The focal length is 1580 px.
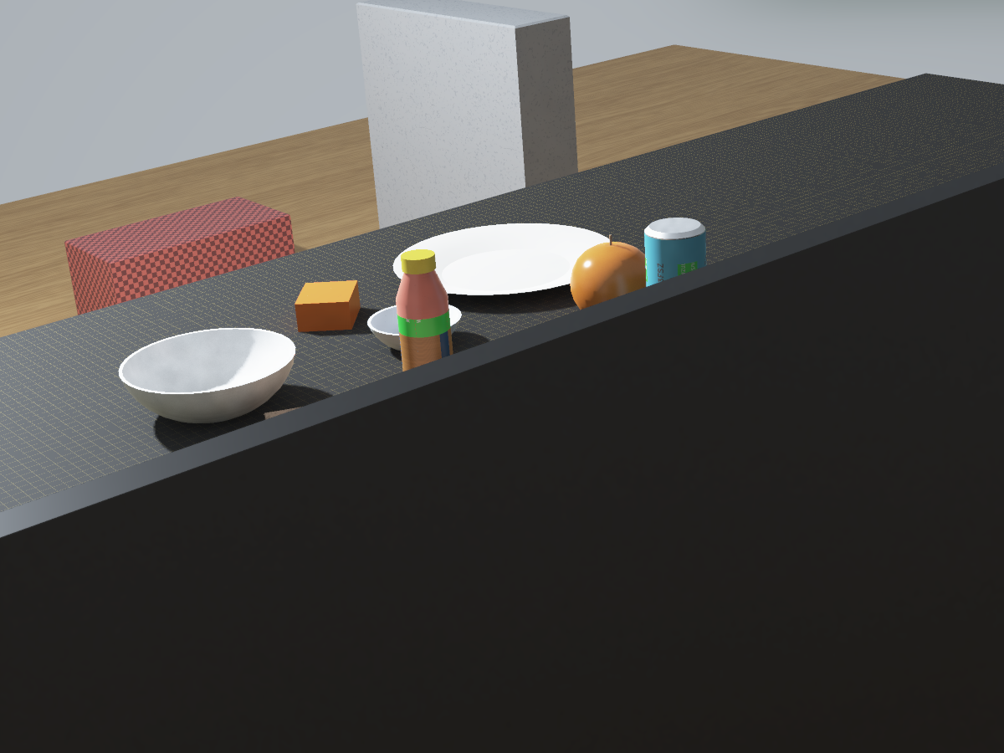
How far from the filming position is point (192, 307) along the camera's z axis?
1.680 metres

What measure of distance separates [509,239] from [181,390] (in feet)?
1.593

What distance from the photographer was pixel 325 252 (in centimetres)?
182.6

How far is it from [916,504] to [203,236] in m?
3.631

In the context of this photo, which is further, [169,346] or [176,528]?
[169,346]

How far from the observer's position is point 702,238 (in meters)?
1.369

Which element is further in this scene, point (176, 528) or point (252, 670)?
point (252, 670)

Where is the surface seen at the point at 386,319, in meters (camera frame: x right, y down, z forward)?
(-0.112, -0.056, 1.548)

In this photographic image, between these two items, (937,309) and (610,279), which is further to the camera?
(610,279)

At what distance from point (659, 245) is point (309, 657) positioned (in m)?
0.759

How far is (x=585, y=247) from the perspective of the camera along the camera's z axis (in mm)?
1736

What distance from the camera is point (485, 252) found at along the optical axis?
177.0cm

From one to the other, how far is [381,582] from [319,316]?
0.912 m

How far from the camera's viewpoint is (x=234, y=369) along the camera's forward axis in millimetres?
1464

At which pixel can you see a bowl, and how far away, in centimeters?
[207,371], 146.4 centimeters

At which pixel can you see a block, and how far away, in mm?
[327,306], 1574 mm

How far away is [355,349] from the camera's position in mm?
1531

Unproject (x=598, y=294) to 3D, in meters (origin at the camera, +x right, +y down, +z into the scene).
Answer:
(0.092, -0.078, 1.507)

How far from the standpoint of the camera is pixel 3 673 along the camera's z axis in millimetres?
586
